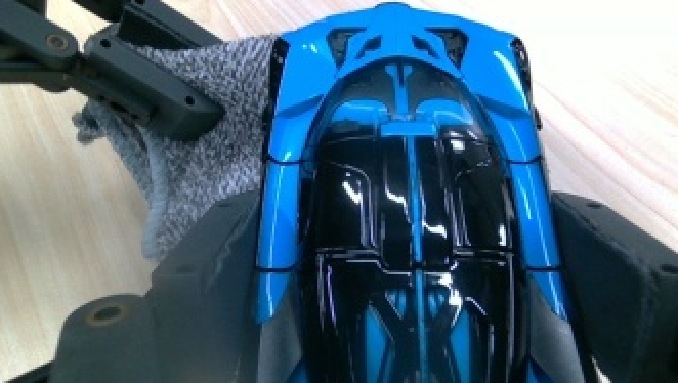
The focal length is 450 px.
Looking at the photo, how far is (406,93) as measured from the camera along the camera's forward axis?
8.8 centimetres

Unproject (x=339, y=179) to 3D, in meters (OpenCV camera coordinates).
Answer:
(0.000, -0.002, 0.078)

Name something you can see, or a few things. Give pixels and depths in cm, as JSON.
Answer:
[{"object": "blue toy car", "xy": [412, 203], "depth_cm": 7.3}]

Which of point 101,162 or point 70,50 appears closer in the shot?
point 70,50

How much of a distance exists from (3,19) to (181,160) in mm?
57

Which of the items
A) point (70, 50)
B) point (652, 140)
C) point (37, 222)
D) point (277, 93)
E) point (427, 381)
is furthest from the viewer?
point (37, 222)

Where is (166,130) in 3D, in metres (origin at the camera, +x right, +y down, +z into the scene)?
(-0.053, -0.019, 0.142)

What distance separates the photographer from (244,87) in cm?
13.9

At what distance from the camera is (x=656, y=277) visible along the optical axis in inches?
2.34

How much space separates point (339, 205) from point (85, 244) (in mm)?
189

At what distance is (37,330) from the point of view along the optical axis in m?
0.20

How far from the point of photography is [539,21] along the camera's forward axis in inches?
10.17

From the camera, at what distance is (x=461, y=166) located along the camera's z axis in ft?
0.25

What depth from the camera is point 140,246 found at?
8.42 inches

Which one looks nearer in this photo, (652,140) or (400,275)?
(400,275)

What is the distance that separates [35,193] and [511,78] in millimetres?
244

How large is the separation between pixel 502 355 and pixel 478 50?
0.06 meters

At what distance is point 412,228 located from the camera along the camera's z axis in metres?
0.07
